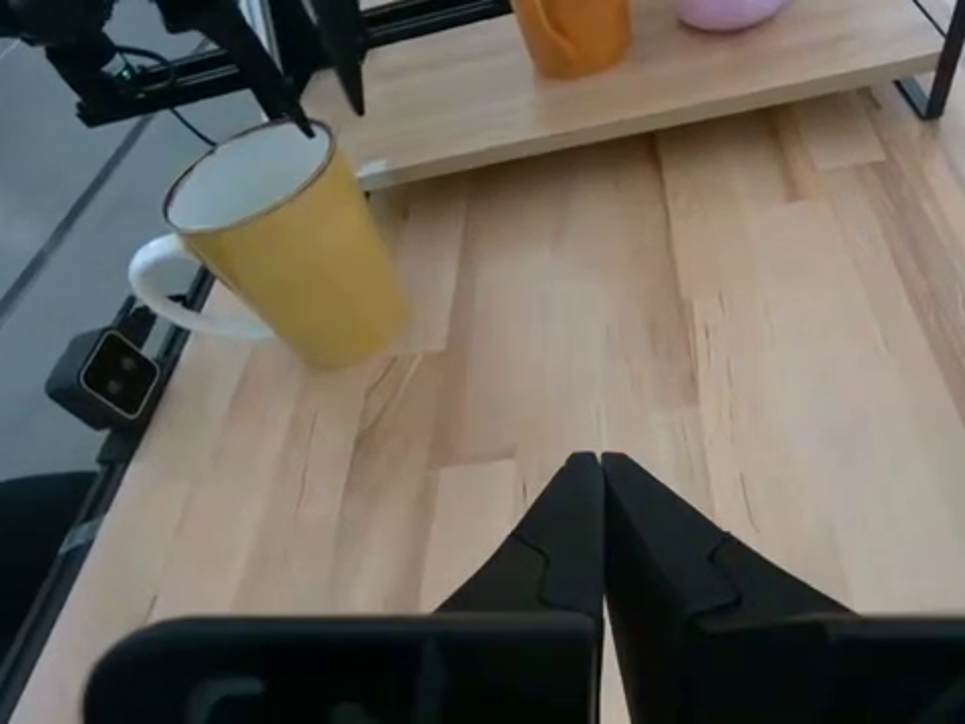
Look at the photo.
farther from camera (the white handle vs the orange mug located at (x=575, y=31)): orange mug
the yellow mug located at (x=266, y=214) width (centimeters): 12.9
